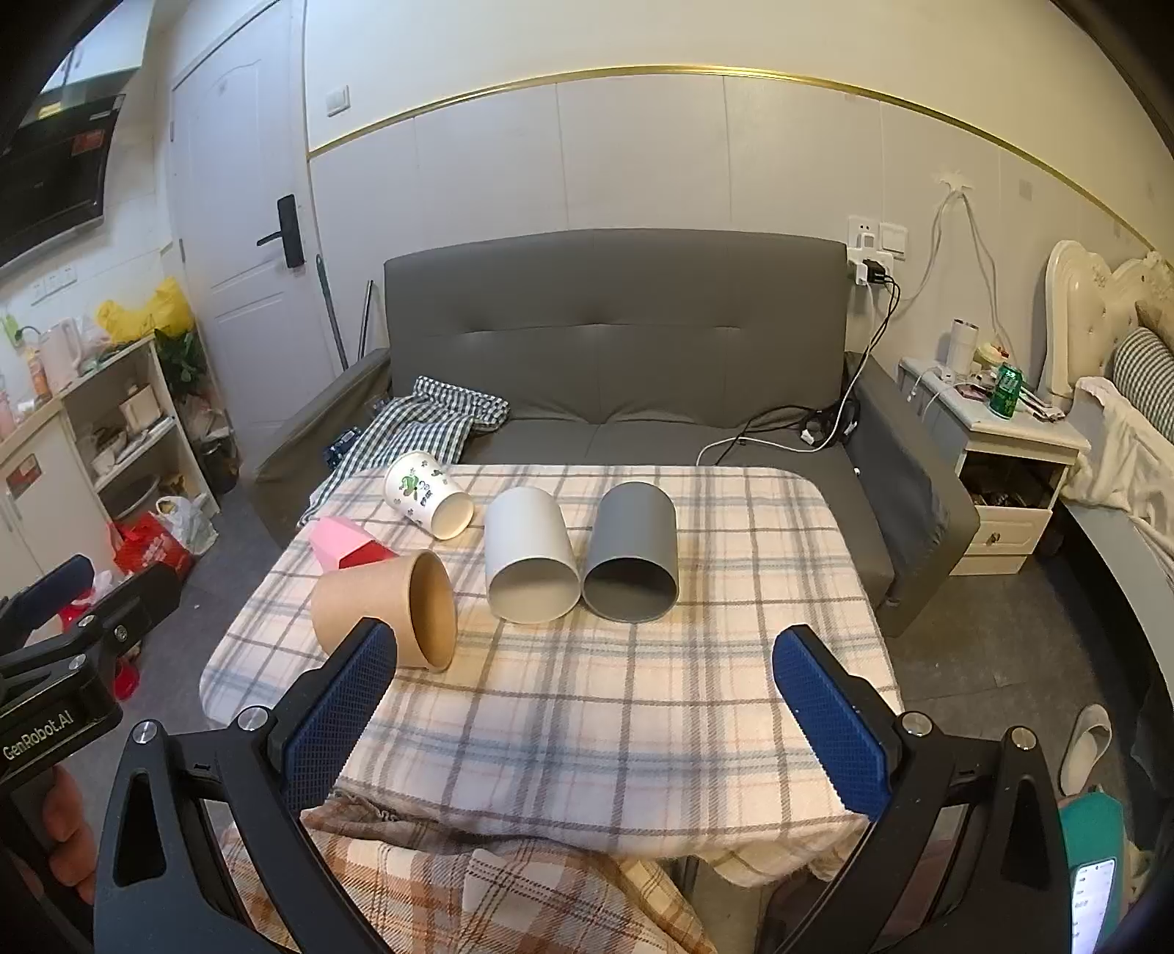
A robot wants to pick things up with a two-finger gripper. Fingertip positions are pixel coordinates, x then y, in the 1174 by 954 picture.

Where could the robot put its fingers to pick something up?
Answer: [[397, 517], [459, 477]]

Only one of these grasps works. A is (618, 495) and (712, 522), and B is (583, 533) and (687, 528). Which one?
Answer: B

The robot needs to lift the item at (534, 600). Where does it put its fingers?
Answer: [[583, 545], [686, 545]]

